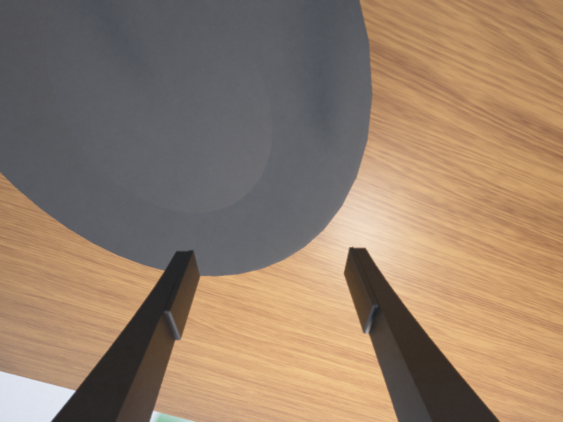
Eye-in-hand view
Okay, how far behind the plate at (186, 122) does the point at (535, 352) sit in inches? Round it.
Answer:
3
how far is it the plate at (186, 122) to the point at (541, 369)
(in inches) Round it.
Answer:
15
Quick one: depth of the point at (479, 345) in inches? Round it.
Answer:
9
